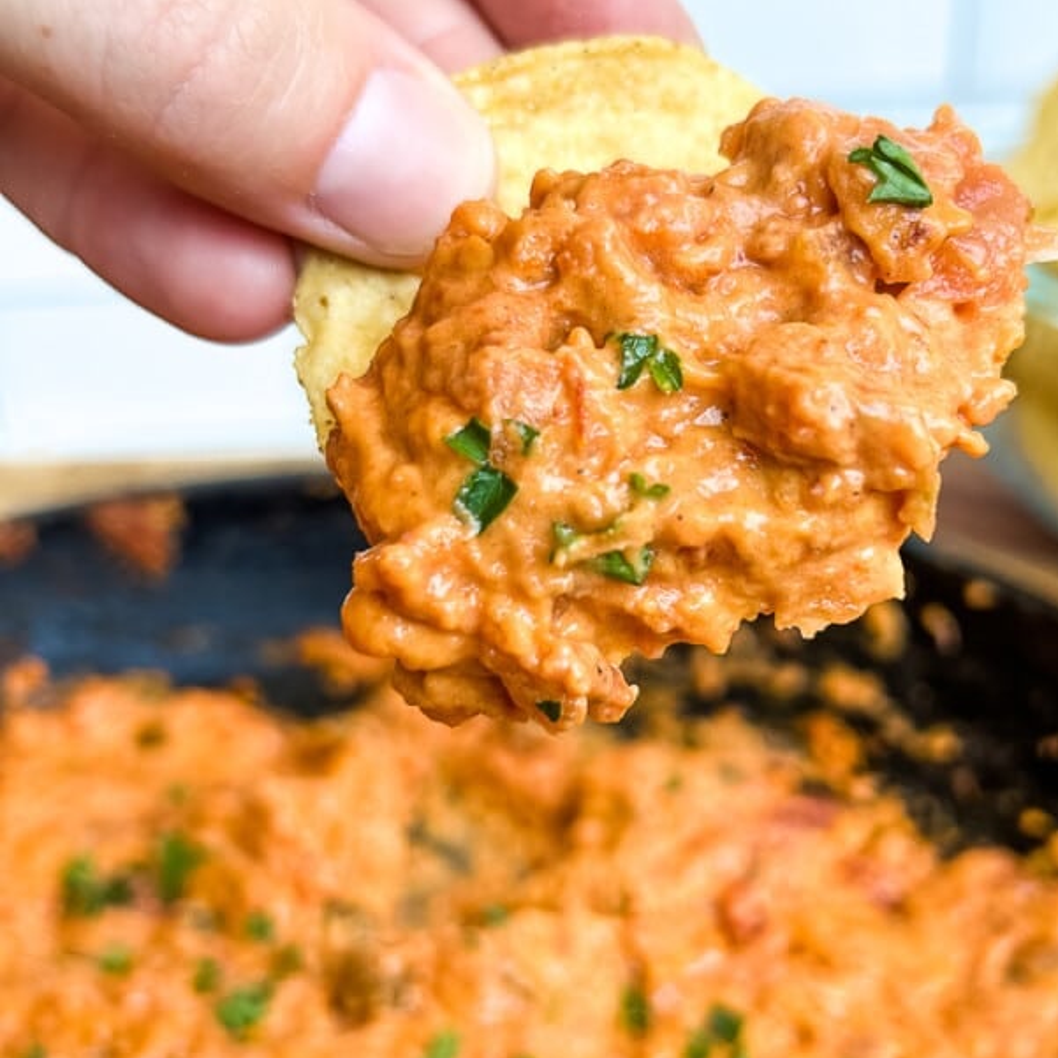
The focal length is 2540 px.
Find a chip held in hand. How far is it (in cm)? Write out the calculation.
Position in the image: (675, 391)
Endpoints: (356, 639), (977, 148)
Size in the image = √((977 − 356)² + (639 − 148)²) = 792 px
Real size ≈ 5.9 cm
Distance = focal length × real size ÷ size in the image = 2540 × 5.9 ÷ 792 = 18.9 cm
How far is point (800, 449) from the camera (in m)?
0.184
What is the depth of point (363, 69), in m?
0.194
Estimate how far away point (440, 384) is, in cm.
18.9
